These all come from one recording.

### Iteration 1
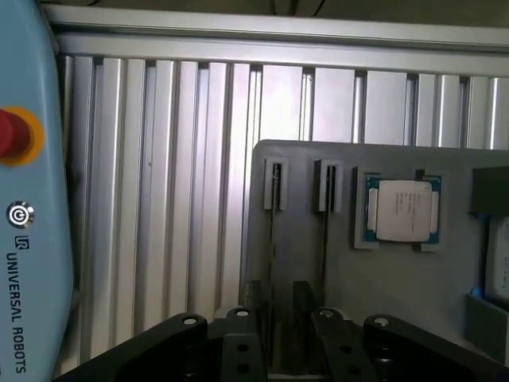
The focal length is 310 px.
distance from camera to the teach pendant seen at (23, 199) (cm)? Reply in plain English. Depth: 19.7 centimetres.
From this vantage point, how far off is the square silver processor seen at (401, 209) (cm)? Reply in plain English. 21.4 centimetres from the camera.
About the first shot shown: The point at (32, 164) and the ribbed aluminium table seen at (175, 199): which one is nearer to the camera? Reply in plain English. The point at (32, 164) is in front.
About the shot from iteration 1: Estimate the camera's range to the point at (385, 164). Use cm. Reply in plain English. The depth is 22.7 centimetres.

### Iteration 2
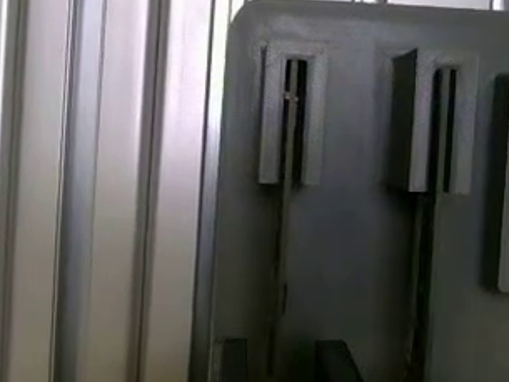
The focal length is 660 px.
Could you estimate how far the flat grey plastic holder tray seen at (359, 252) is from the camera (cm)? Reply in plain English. Roughly 18.2 centimetres.
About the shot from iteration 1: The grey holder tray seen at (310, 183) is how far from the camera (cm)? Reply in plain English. Depth: 22.8 centimetres.
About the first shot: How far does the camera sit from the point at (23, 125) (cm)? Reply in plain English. I'd estimate 18.7 centimetres.
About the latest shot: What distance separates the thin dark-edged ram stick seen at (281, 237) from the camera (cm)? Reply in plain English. Maybe 17.7 centimetres.
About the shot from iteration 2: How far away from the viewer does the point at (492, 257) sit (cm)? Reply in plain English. Roughly 18.3 centimetres from the viewpoint.
